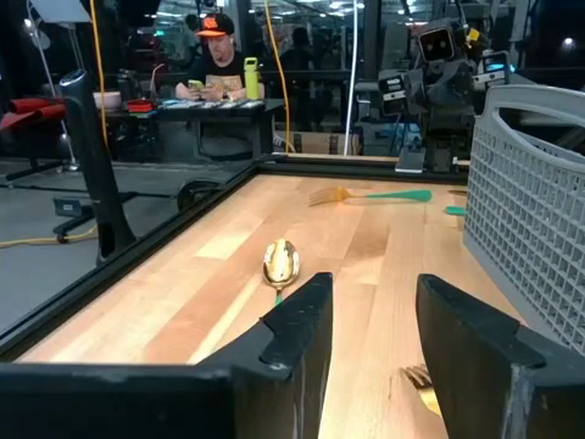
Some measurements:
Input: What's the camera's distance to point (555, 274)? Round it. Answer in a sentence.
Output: From where the picture was taken, point (555, 274) is about 30 cm away.
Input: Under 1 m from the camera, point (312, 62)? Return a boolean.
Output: false
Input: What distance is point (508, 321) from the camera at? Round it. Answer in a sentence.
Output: The distance between the lens and point (508, 321) is 7 cm.
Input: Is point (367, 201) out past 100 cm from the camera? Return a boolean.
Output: false
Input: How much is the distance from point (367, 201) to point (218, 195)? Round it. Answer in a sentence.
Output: The distance of point (367, 201) from point (218, 195) is about 25 cm.
